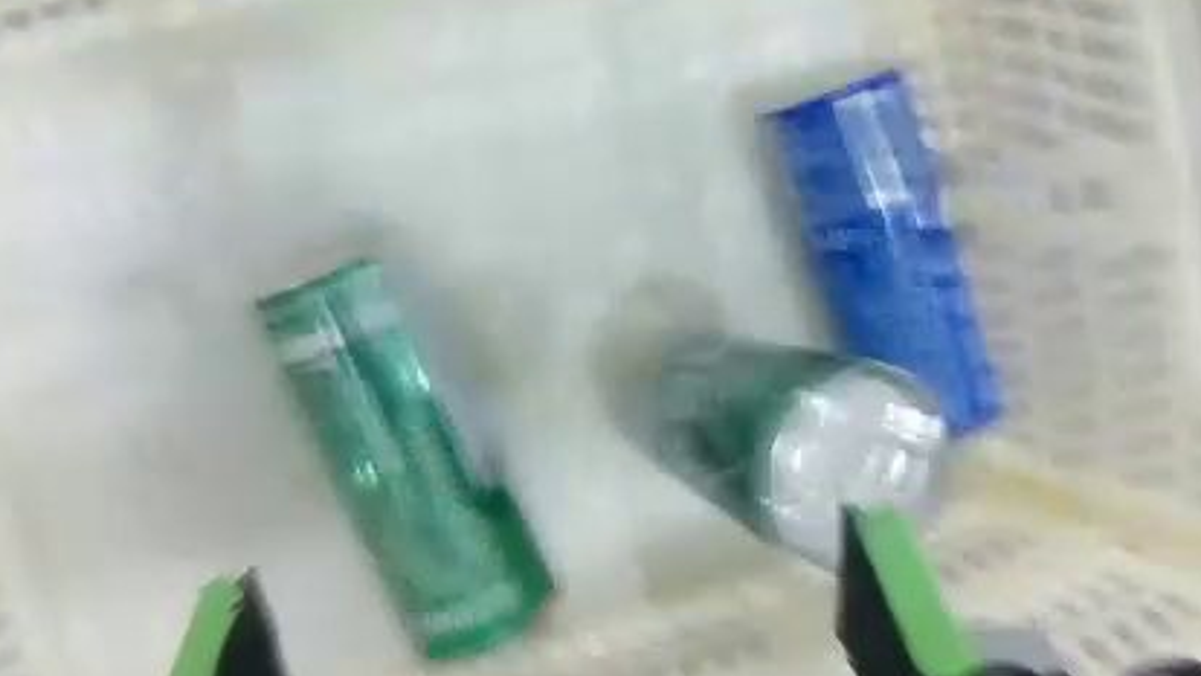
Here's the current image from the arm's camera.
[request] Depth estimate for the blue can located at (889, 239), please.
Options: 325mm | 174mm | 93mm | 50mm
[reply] 325mm
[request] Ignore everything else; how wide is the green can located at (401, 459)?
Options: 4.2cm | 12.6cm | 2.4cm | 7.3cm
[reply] 4.2cm
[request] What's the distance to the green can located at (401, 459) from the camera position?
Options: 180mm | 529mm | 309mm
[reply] 309mm
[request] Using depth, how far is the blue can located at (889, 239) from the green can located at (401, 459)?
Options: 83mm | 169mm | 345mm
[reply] 169mm
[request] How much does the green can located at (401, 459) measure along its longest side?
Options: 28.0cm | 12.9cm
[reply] 12.9cm
